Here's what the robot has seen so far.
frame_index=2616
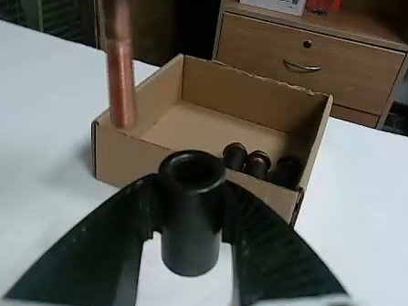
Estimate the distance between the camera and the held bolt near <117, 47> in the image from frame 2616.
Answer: 5.7 in
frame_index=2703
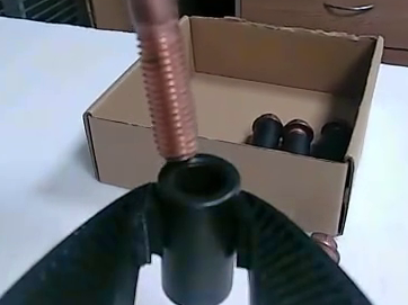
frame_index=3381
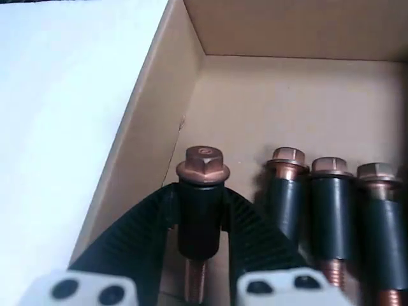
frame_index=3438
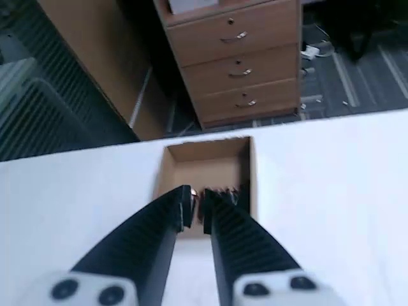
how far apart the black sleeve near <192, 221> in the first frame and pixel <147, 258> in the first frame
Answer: 5.9 in
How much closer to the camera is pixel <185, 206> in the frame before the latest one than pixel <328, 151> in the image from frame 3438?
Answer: 13.4 in
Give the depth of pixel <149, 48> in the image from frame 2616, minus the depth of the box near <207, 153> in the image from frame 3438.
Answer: 39.6 in
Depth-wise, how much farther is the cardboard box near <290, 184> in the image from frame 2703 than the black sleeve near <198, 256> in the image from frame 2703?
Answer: 5.3 in
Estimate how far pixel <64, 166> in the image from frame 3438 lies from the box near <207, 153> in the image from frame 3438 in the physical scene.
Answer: 12.8 in
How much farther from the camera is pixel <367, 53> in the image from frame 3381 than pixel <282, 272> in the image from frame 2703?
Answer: 2.5 in
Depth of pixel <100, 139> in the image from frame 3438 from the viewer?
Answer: 52.7 in
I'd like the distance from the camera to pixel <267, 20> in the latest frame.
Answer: 43.3 in
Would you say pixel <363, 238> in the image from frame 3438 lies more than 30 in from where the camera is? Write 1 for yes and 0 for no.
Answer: 0
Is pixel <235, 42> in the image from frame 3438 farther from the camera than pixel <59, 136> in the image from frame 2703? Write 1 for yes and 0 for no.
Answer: 1
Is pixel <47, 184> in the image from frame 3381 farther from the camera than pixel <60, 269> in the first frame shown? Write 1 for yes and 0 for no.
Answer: 1
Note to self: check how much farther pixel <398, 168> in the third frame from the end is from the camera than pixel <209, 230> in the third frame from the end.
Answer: 7.8 in
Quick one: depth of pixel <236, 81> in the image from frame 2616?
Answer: 15.7 in
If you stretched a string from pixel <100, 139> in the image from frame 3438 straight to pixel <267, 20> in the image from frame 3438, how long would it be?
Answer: 34.9 in
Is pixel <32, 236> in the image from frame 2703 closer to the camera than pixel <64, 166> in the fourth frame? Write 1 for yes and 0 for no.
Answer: 1
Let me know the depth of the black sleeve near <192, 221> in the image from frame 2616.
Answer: 5.0 in
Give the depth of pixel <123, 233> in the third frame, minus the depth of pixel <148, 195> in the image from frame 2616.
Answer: -1.0 in
